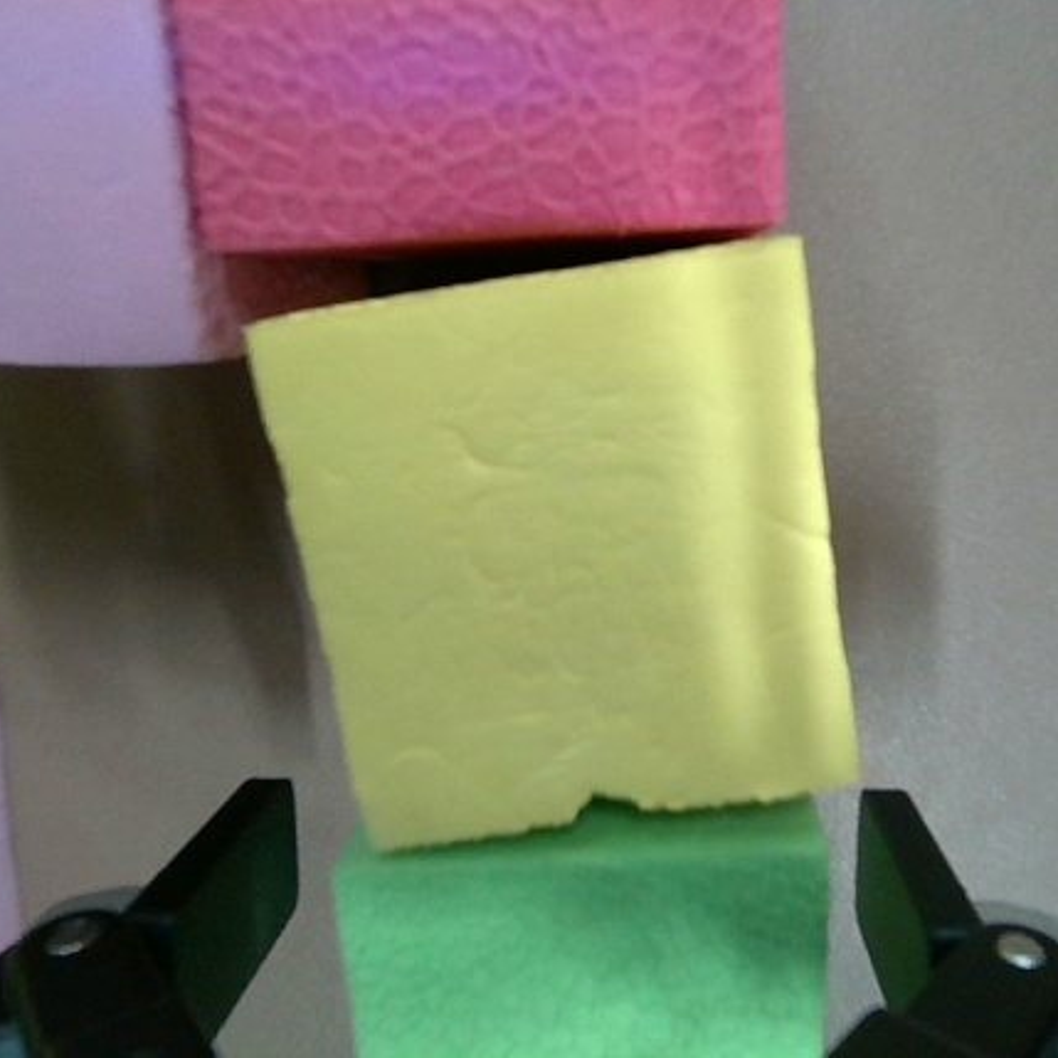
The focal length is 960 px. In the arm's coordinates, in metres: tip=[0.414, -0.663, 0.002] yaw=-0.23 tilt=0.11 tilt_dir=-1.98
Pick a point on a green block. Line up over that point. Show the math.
Green block: pixel (627, 933)
Where the gripper would land: (583, 805)
Gap right in the image ≈ 0.011 m
Gap up in the image ≈ 0.019 m (as if seen from straight overhead; perspective puts the point's pixel below the landing spot)
Image right, in the arm's axes = (cos(yaw), sin(yaw)) = (cos(-0.23), sin(-0.23)) = (0.974, -0.228)
Image up, in the arm's axes = (-sin(yaw), cos(yaw)) = (0.228, 0.974)
Move = gap right × image right + gap up × image up = 0.011 × (0.974, -0.228) + 0.019 × (0.228, 0.974) = (0.015, 0.016) m
Target = tip + move = (0.414, -0.663) + (0.015, 0.016) = (0.429, -0.647) m
Distance to move = √(0.015² + 0.016²) = 0.022 m
Already lined up (within 0.02 m)? 0.022 ≥ 0.02, so no
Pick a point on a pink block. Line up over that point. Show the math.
Pink block: pixel (425, 57)
Where the gripper would land: (583, 805)
Gap right in the image ≈ -0.007 m
Gap up in the image ≈ 0.116 m
Image right, in the arm's axes = (cos(yaw), sin(yaw)) = (cos(-0.23), sin(-0.23)) = (0.974, -0.228)
Image up, in the arm's axes = (-sin(yaw), cos(yaw)) = (0.228, 0.974)
Move = gap right × image right + gap up × image up = -0.007 × (0.974, -0.228) + 0.116 × (0.228, 0.974) = (0.020, 0.115) m
Target = tip + move = (0.414, -0.663) + (0.020, 0.115) = (0.434, -0.548) m
Distance to move = √(0.020² + 0.115²) = 0.117 m
Already lined up (within 0.02 m)? 0.117 ≥ 0.02, so no
